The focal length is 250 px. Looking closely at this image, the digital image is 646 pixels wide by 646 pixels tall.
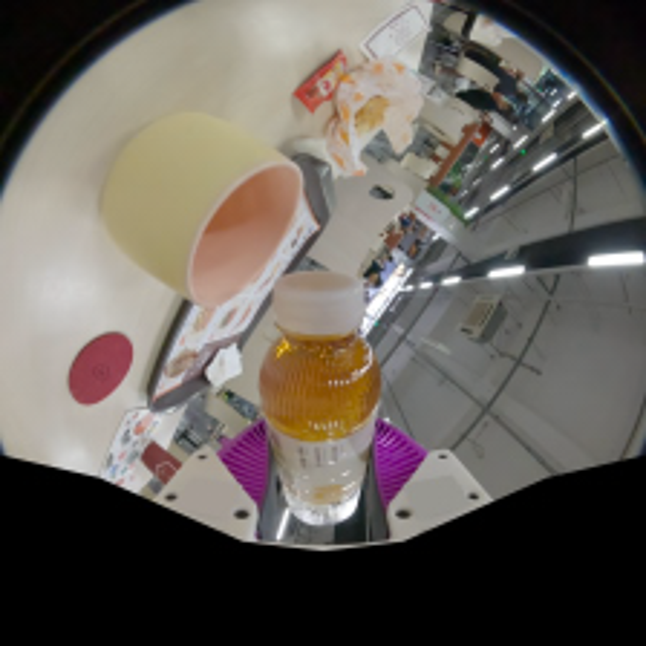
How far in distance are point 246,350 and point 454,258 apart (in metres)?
7.366

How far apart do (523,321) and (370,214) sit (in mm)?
4499

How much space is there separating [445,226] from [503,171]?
3047 mm

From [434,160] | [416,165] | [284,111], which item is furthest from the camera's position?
[434,160]

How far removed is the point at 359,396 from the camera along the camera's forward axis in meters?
0.091

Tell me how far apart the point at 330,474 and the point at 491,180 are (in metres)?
8.534

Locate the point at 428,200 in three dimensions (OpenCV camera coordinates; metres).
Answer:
(2.849, -3.307, 5.856)

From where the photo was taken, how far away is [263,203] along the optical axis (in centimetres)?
13.7

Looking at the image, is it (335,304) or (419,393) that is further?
(419,393)

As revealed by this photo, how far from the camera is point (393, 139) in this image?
26.6 cm

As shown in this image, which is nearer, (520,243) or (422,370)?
(520,243)

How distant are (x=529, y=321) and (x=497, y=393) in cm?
141.6

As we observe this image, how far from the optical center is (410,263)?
7.636m

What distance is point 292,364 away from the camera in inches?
3.55

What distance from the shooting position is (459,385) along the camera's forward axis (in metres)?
4.347

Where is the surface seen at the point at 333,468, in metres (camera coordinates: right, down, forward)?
(0.004, 0.068, 0.103)

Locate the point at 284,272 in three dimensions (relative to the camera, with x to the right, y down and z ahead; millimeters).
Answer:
(-81, -102, 510)

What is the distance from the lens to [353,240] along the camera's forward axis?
670 mm

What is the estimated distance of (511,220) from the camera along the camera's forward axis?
14.587 ft

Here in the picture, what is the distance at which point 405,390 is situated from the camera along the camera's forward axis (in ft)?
19.812

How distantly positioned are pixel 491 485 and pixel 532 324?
9.038ft

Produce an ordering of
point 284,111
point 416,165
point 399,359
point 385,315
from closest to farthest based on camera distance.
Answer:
point 284,111 < point 416,165 < point 399,359 < point 385,315

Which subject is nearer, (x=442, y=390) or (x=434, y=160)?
(x=442, y=390)
